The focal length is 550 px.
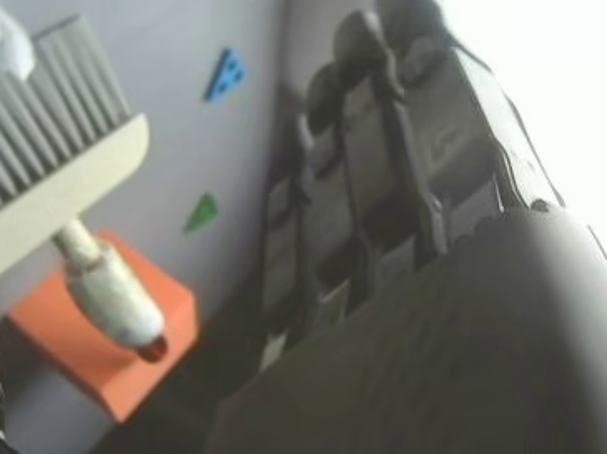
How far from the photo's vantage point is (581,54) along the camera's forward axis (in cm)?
40.5

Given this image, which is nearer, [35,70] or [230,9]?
[35,70]

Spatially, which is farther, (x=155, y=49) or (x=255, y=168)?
(x=255, y=168)

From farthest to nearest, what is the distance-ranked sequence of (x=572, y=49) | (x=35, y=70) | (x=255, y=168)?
(x=255, y=168), (x=572, y=49), (x=35, y=70)

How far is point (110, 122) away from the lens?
0.345 m

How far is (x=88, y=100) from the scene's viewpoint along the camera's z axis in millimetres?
332

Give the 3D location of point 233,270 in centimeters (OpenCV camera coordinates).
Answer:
(-10.2, 6.4, 81.3)

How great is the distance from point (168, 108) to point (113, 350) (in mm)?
192

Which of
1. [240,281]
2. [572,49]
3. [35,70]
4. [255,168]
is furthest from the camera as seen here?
[240,281]

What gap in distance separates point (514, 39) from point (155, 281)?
0.348 metres

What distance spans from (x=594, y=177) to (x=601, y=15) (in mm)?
156

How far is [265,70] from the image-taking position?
0.542 meters

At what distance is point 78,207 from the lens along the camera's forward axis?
0.335 metres

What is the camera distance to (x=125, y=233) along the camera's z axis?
502 mm

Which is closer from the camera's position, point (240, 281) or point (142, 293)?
point (142, 293)

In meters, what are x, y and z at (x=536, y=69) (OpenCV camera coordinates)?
(0.189, -0.129, 0.433)

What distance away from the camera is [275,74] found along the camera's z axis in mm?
564

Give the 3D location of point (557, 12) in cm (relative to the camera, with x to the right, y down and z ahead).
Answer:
(18.8, -15.8, 39.2)

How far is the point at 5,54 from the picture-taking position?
257mm

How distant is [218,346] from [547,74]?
0.646 meters

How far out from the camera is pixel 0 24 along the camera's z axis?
0.254 metres

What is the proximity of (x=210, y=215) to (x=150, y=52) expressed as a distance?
266 millimetres

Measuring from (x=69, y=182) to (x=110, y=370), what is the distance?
15.6 cm
